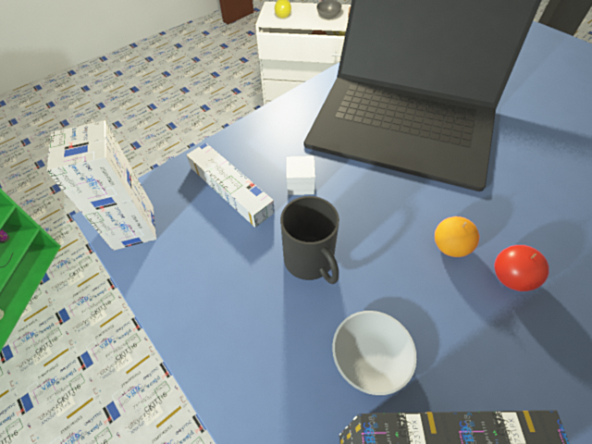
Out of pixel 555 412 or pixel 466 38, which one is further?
pixel 466 38

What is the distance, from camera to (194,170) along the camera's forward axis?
27.80 inches

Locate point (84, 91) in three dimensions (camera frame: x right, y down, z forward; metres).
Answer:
(-1.376, -0.850, 2.368)

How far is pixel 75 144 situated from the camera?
47.4 cm

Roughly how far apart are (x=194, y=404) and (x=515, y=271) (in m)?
0.470

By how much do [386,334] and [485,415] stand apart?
0.743ft

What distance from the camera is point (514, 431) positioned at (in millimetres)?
295

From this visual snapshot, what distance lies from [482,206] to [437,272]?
160 millimetres

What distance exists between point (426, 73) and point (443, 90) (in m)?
0.049

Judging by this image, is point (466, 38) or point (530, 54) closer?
point (466, 38)

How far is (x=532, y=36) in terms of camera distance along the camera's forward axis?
94.3 centimetres

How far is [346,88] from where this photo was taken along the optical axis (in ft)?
2.707

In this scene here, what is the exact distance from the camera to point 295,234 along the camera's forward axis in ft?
1.983

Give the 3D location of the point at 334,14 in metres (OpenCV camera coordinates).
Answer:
(0.154, -0.853, 1.542)

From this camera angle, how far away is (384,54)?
798mm

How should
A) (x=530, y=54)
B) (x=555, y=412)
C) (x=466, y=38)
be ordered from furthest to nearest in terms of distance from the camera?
(x=530, y=54), (x=466, y=38), (x=555, y=412)

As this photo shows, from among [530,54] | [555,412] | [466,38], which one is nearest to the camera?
[555,412]

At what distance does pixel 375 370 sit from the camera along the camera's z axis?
502 mm

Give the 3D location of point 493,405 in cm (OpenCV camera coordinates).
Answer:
(24.8, 23.1, 48.2)

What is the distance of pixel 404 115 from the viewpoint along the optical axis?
0.773m

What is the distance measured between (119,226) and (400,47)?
0.648m

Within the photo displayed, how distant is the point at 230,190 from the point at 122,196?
0.178 meters
